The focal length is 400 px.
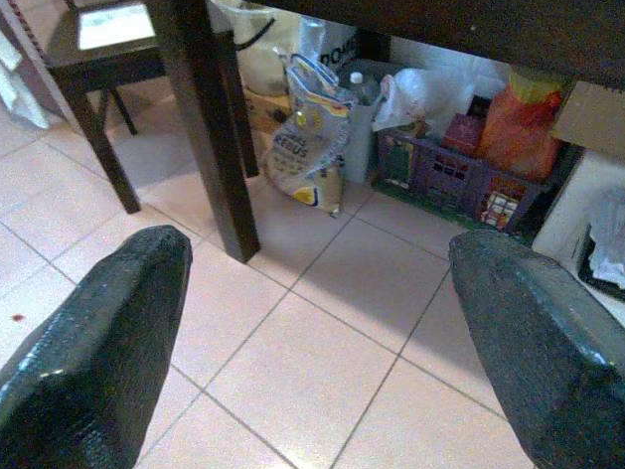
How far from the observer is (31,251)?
1.028 meters

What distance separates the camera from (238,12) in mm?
1032

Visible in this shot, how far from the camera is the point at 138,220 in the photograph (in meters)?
1.080

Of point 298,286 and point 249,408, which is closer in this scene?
point 249,408

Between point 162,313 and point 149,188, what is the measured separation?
1172mm

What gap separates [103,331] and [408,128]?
994 millimetres

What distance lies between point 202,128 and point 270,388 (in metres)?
0.500

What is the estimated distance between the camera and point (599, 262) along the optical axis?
61.7 centimetres

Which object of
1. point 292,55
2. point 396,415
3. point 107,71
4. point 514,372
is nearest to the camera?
point 514,372

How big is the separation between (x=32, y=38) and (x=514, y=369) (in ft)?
4.586

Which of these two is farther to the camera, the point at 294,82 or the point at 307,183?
the point at 307,183

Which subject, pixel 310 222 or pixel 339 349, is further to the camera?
pixel 310 222

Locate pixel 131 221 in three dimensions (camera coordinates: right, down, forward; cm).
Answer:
(-48.4, -3.7, 107.9)

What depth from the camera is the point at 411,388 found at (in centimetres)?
76.8

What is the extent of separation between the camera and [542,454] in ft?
0.230

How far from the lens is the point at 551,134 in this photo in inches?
30.51

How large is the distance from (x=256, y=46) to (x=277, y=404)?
0.897 metres

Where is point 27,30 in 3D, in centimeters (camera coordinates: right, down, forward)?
(-75.9, -54.4, 106.9)

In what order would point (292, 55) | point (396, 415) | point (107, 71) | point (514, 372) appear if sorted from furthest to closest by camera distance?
point (292, 55) → point (107, 71) → point (396, 415) → point (514, 372)

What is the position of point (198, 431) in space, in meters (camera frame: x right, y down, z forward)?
(-0.209, 0.361, 0.742)

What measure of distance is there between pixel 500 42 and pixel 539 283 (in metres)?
0.318

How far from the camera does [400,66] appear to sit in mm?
1087

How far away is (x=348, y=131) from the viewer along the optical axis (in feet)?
2.989
